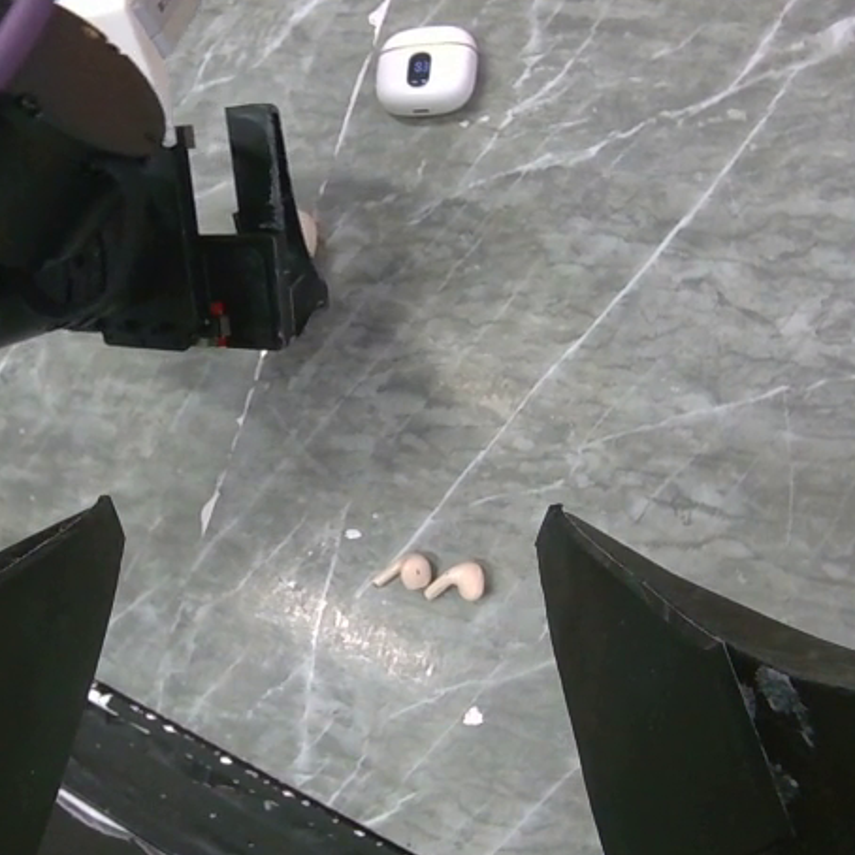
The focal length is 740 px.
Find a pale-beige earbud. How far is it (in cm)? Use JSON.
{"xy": [466, 575], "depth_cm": 35.4}
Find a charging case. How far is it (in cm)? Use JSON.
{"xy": [428, 63], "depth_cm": 38.4}
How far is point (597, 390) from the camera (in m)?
0.36
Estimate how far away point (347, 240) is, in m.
0.41
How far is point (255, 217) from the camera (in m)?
0.31
